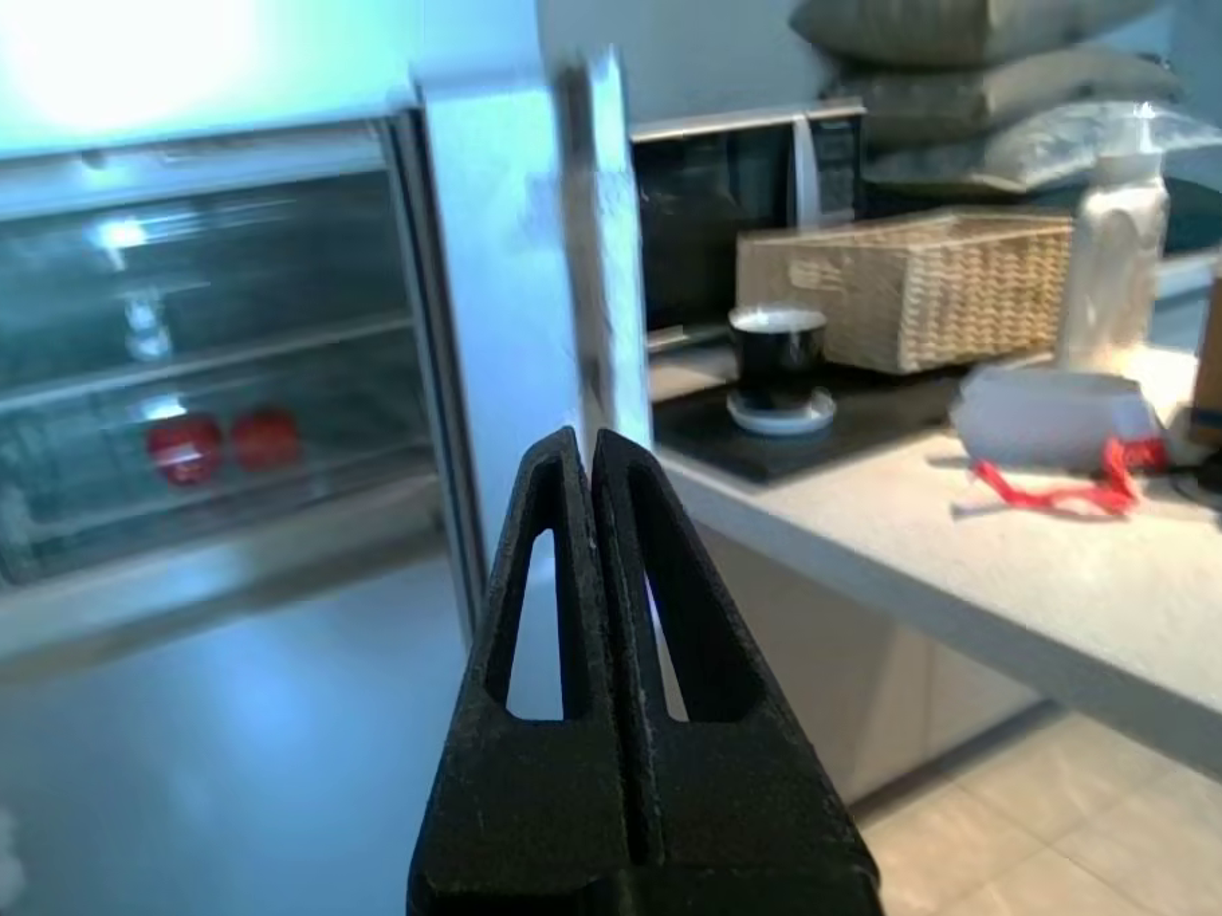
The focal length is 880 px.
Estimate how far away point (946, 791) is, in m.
1.486
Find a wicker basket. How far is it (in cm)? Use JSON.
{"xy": [936, 286], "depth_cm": 91.6}
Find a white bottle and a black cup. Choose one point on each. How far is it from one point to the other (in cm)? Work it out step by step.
White bottle: at (1116, 232), depth ~ 84.9 cm
Black cup: at (775, 330), depth ~ 82.8 cm
Gap in the image plane ~ 35.4 cm
Depth gap = 84.9 - 82.8 = 2.1 cm
Straight-line distance = sqrt(gap in the image plane**2 + depth gap**2) = sqrt(35.4**2 + 2.1**2) = 35.5 cm
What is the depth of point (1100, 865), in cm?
131.0
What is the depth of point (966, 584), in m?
0.573
